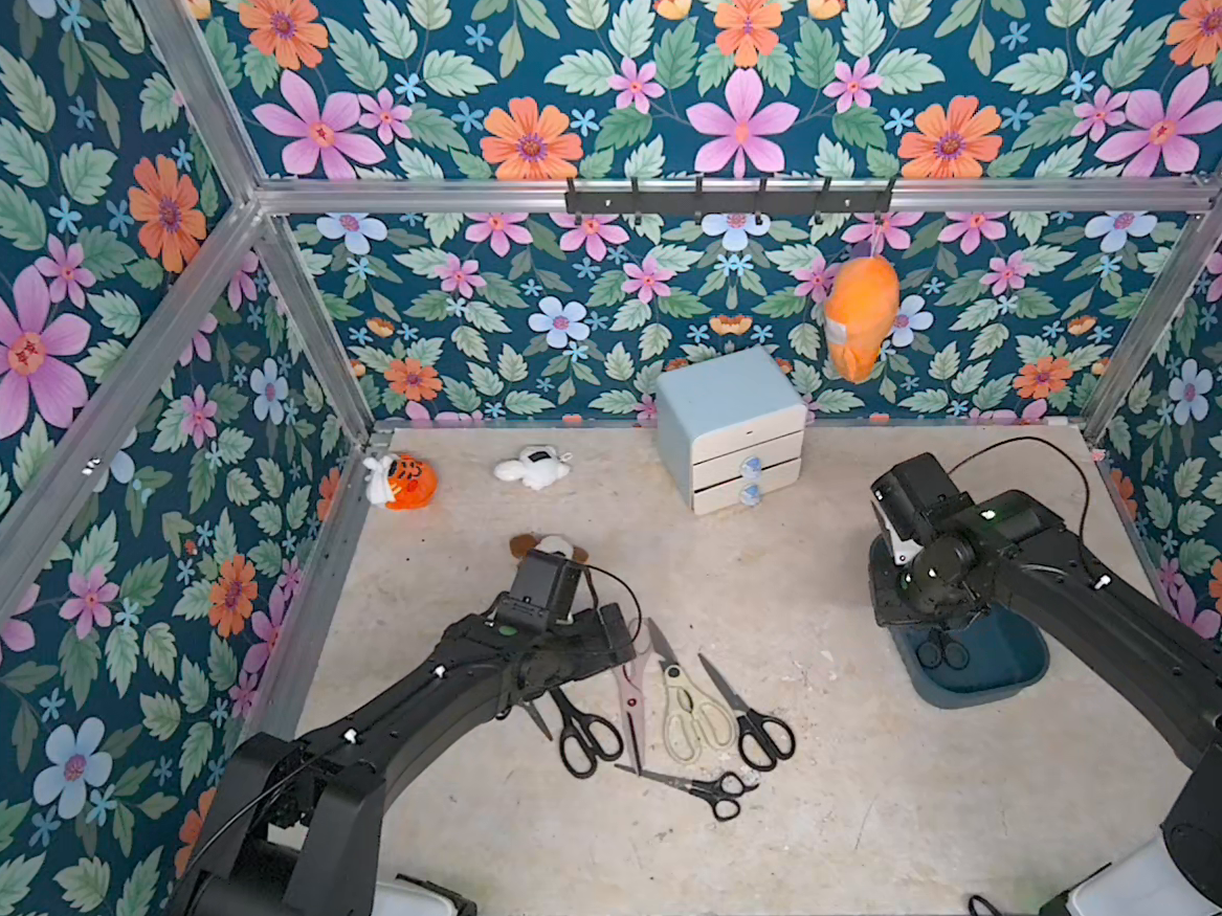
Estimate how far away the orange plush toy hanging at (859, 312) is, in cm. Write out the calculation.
Endpoints: (833, 364), (885, 261)
Physical size: about 14.8 cm
Size in pixels = sqrt((885 - 833)^2 + (364 - 261)^2) = 115 px
Focal length: about 770 px
Distance from the camera = focal length * physical size / size in pixels = 770 * 14.8 / 115 = 99.1 cm
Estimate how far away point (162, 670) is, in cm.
83.1
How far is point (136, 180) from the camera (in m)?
0.79
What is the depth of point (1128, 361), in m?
1.15
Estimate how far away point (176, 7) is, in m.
0.79
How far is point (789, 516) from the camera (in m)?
1.13
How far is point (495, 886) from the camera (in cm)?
81.2
